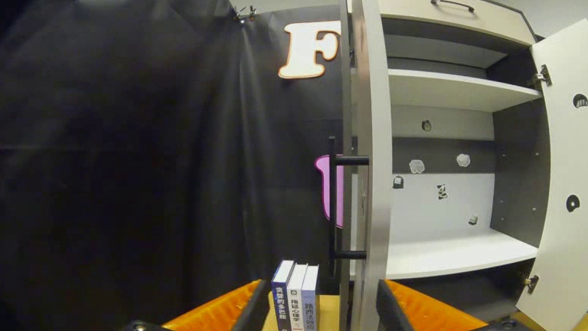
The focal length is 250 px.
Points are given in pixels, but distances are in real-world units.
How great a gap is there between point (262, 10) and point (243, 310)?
127.8 centimetres

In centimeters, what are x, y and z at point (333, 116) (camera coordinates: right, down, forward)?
(14.2, -20.5, 87.8)

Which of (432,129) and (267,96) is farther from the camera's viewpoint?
(267,96)

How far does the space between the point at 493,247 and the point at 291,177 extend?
0.729 metres

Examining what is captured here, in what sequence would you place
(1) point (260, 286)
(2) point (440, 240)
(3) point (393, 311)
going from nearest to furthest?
(3) point (393, 311)
(1) point (260, 286)
(2) point (440, 240)

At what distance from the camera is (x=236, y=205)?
0.875 metres

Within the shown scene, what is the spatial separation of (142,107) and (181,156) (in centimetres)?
20.3

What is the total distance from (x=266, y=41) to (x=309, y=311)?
1119mm

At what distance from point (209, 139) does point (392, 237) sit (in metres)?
0.672

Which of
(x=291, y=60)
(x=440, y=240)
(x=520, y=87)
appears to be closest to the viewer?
(x=520, y=87)

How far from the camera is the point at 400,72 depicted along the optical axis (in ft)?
1.346

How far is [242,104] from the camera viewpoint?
93.2cm

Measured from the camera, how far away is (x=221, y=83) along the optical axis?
31.71 inches

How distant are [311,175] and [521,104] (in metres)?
0.762

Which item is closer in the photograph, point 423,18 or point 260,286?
point 260,286

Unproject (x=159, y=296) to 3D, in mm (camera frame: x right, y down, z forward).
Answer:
(-320, 328, 423)

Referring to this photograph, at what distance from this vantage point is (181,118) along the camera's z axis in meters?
0.564

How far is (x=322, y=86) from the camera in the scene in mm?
880

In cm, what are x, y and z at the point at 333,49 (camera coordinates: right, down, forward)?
(14.0, -51.6, 84.9)

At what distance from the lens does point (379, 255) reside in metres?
0.160

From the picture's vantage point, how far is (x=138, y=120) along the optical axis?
0.400 meters

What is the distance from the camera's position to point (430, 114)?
2.161ft

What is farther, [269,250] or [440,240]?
[269,250]
